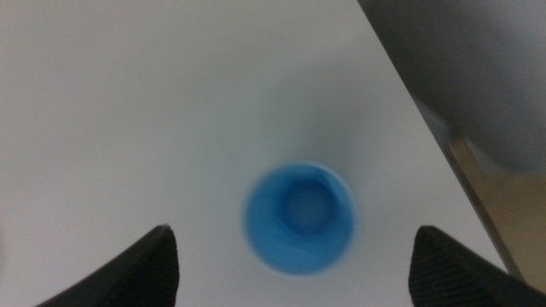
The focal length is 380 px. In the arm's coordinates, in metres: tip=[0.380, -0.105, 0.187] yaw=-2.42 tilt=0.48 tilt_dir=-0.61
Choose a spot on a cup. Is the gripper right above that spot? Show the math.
Cup: pixel (300, 217)
Going straight down, the gripper lands at: (309, 224)
Gap right in the picture ≈ -0.007 m
Gap up in the picture ≈ 0.005 m
Picture right, in the arm's axes = (cos(yaw), sin(yaw)) = (cos(-2.42), sin(-2.42)) = (-0.751, -0.661)
Picture up, in the arm's axes = (-sin(yaw), cos(yaw)) = (0.661, -0.751)
Move = gap right × picture right + gap up × picture up = -0.007 × (-0.751, -0.661) + 0.005 × (0.661, -0.751) = (0.009, 0.001) m
Goal = tip + move = (0.380, -0.105) + (0.009, 0.001) = (0.389, -0.104) m
Length of the move = √(0.009² + 0.001²) = 0.009 m
Lined up (within 0.02 m)? 0.009 < 0.02, so yes
